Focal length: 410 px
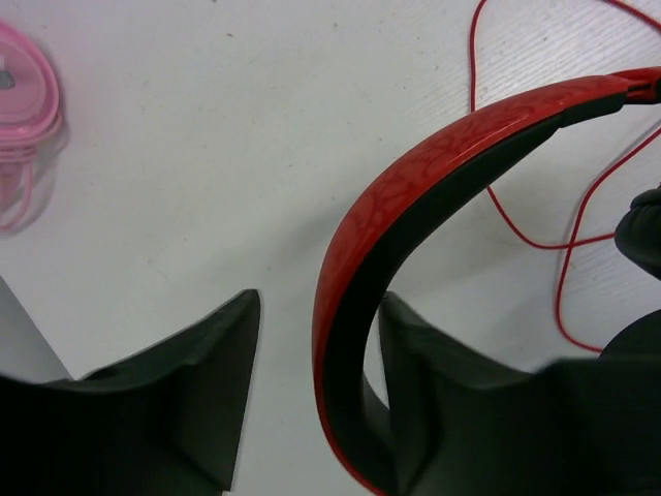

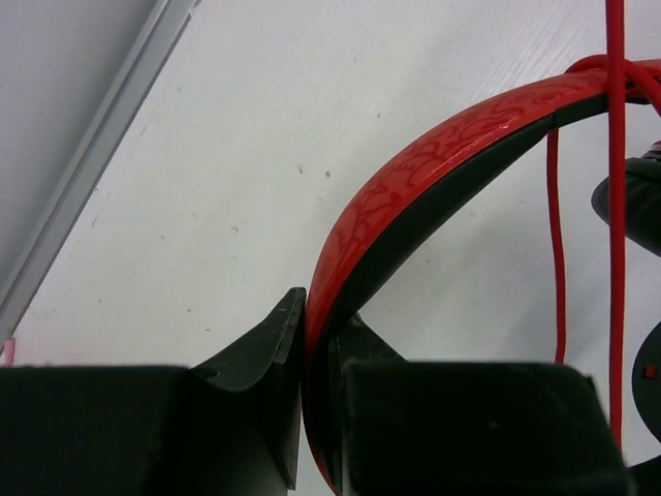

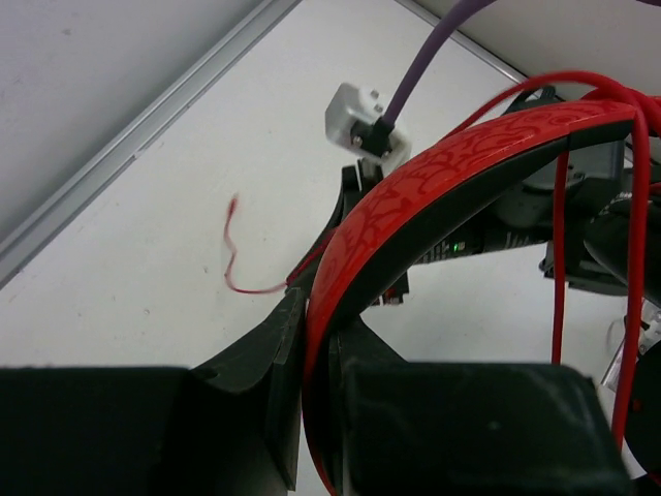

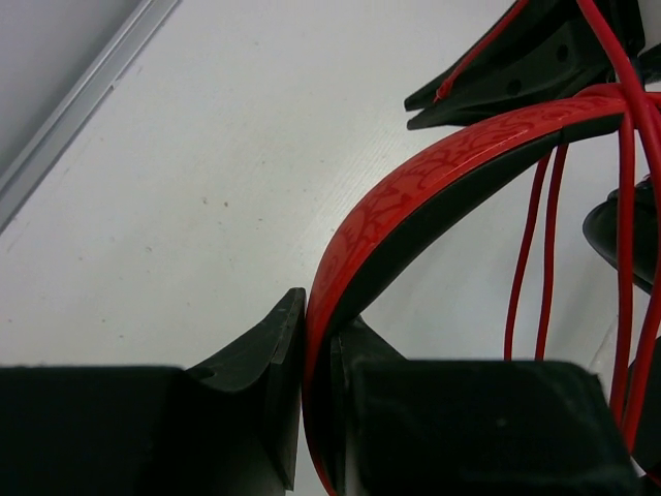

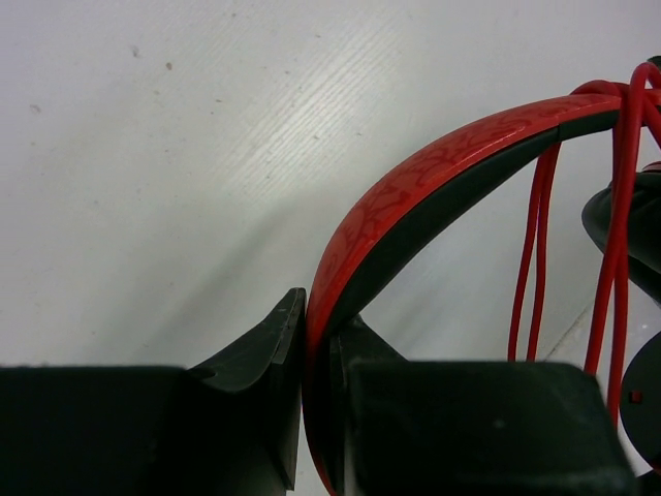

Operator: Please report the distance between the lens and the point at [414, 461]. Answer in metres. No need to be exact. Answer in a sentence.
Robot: It's 0.03m away.
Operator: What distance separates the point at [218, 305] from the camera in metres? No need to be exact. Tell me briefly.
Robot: Estimated at 0.37m.
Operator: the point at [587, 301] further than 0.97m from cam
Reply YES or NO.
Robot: NO.
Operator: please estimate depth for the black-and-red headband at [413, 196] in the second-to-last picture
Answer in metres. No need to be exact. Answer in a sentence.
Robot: That's 0.09m.
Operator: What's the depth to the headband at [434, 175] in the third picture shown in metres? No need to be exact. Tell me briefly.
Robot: Around 0.09m.
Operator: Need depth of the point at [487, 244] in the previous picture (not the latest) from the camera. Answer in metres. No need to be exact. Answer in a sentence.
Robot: The point at [487, 244] in the previous picture (not the latest) sits about 0.51m away.
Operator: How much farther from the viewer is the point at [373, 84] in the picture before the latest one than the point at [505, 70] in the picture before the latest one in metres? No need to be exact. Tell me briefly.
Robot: Looks like 0.31m.
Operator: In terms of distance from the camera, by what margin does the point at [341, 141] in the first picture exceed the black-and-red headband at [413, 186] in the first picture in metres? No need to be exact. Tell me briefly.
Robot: 0.22m farther.
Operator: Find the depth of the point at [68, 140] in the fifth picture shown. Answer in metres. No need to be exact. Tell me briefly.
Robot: Approximately 0.32m.
